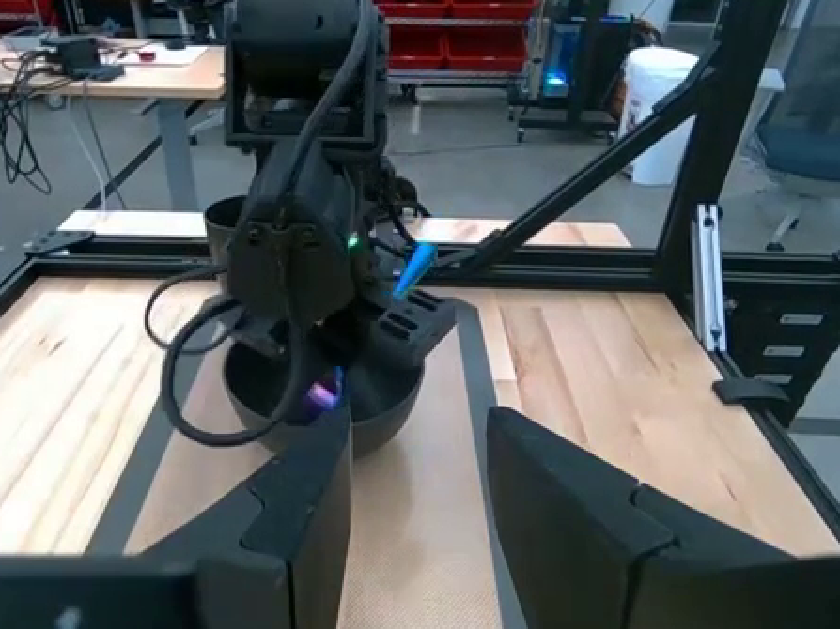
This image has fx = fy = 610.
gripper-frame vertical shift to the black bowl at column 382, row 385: down by 14.0 centimeters
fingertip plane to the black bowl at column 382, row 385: 32.7 centimeters
